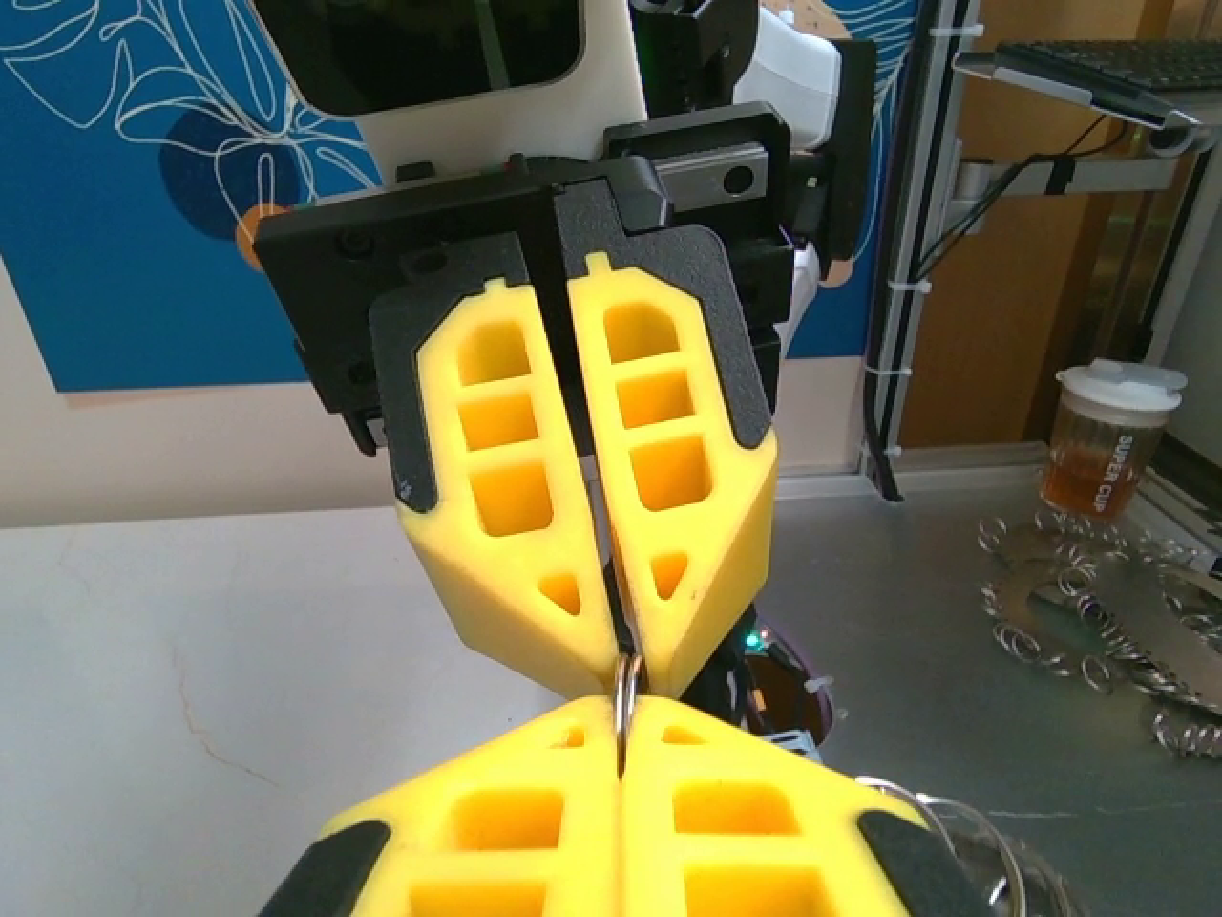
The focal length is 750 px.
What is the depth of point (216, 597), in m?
0.630
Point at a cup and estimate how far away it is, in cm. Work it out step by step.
Location: (1117, 405)
Edges: (1097, 518), (1125, 364)
Span in pixels = sqrt((1125 - 1097)**2 + (518 - 364)**2) = 157 px
Actual span ~ 14.3 cm
Distance = focal length * actual span / span in pixels = 750 * 14.3 / 157 = 68.3 cm
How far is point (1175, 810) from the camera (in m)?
0.441
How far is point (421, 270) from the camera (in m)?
0.128
